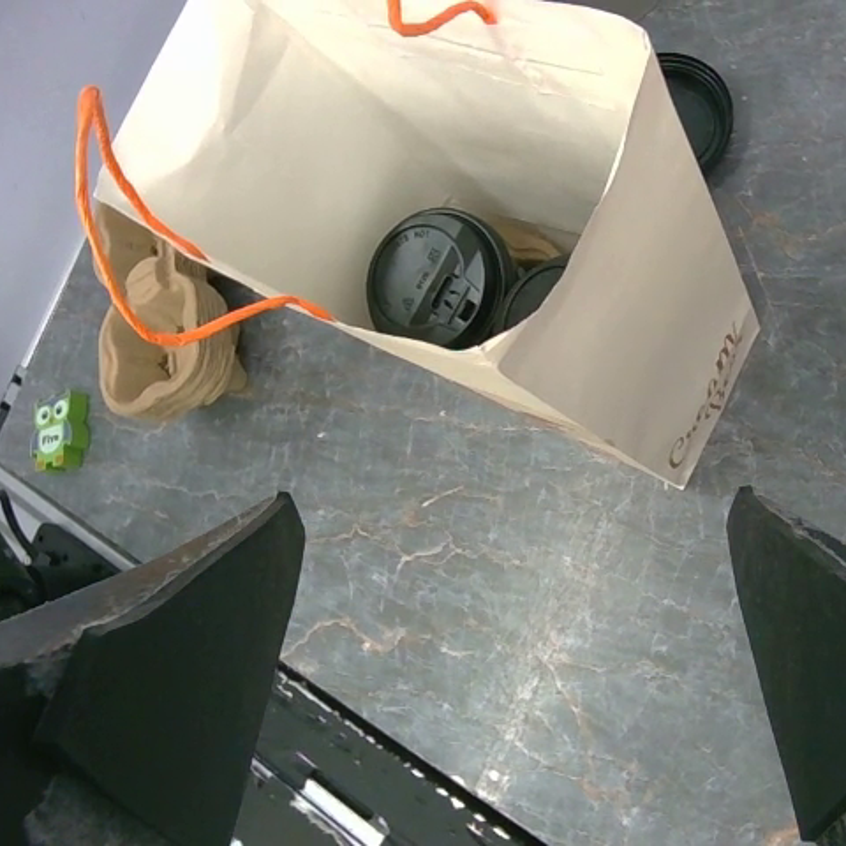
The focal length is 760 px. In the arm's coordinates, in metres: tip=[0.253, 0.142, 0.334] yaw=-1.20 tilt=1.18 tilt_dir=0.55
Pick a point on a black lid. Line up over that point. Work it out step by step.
Black lid: at (698, 89)
Spot straight below the gripper: (743, 588)
Gap right in the image ≈ 0.000 m
Gap up in the image ≈ 0.320 m
Image right, in the arm's axes = (cos(yaw), sin(yaw)) = (cos(-1.20), sin(-1.20)) = (0.362, -0.932)
Image up, in the arm's axes = (-sin(yaw), cos(yaw)) = (0.932, 0.362)
Move = gap right * image right + gap up * image up = 0.000 * (0.362, -0.932) + 0.320 * (0.932, 0.362) = (0.298, 0.116) m
Target = tip + move = (0.253, 0.142) + (0.298, 0.116) = (0.551, 0.258) m
Length of the move = sqrt(0.298^2 + 0.116^2) = 0.320 m
Already lined up (within 0.02 m)? 0.320 >= 0.02, so no
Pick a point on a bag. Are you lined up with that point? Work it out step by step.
Bag: at (314, 124)
Spot straight below the gripper: (743, 588)
Gap right in the image ≈ -0.166 m
Gap up in the image ≈ 0.224 m
Image right, in the arm's axes = (cos(yaw), sin(yaw)) = (cos(-1.20), sin(-1.20)) = (0.362, -0.932)
Image up, in the arm's axes = (-sin(yaw), cos(yaw)) = (0.932, 0.362)
Move = gap right * image right + gap up * image up = -0.166 * (0.362, -0.932) + 0.224 * (0.932, 0.362) = (0.149, 0.236) m
Target = tip + move = (0.253, 0.142) + (0.149, 0.236) = (0.402, 0.378) m
Length of the move = sqrt(0.149^2 + 0.236^2) = 0.279 m
Lined up (within 0.02 m)? 0.279 >= 0.02, so no
